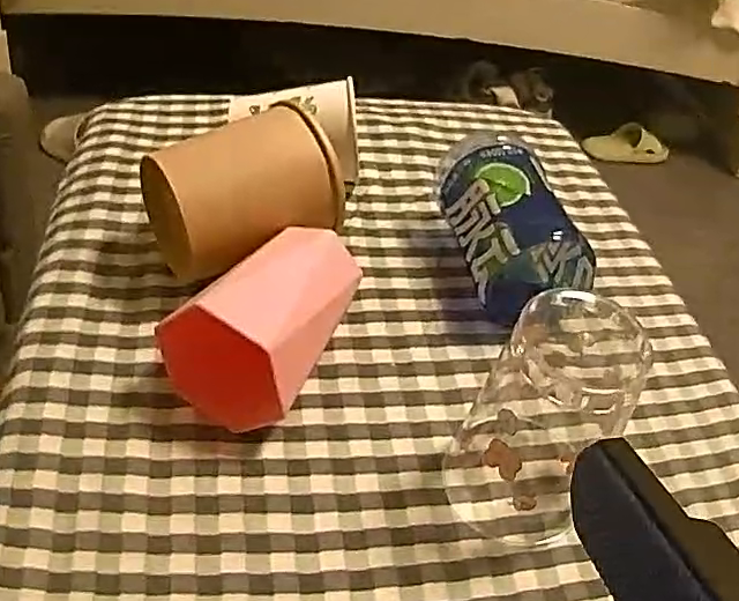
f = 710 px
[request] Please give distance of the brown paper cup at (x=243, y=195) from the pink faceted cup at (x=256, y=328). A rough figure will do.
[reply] 9 cm
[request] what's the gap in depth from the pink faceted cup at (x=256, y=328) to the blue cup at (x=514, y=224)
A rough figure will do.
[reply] 8 cm
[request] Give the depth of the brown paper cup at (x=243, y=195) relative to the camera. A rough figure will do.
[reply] 35 cm
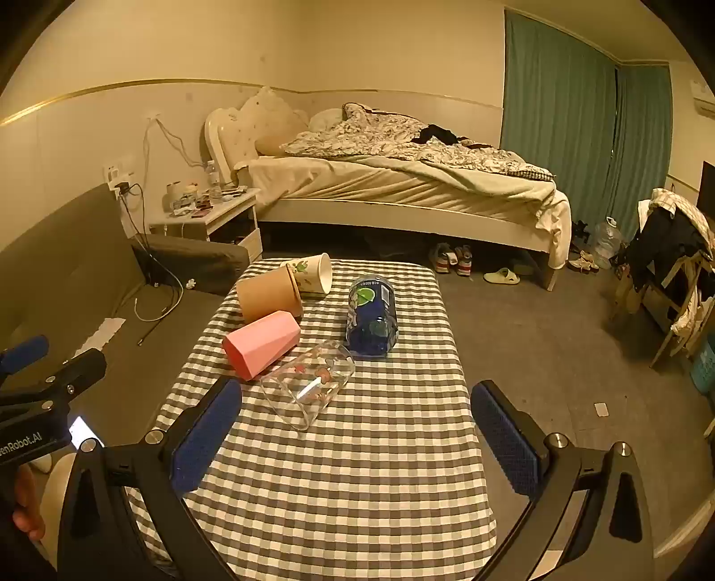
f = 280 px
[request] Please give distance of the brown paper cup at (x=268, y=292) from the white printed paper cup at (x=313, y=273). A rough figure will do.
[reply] 9 cm
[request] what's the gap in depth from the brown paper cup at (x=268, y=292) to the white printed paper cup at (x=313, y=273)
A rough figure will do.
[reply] 7 cm
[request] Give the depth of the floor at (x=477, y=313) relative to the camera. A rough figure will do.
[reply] 126 cm
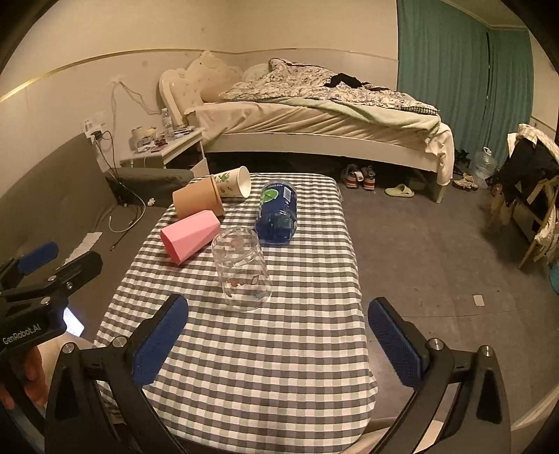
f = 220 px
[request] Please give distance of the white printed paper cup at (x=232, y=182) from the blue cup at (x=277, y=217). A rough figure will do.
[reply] 16 cm
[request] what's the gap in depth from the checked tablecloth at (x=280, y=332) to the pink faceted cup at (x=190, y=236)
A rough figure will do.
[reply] 7 cm
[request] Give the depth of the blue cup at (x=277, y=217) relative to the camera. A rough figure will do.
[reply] 34 cm
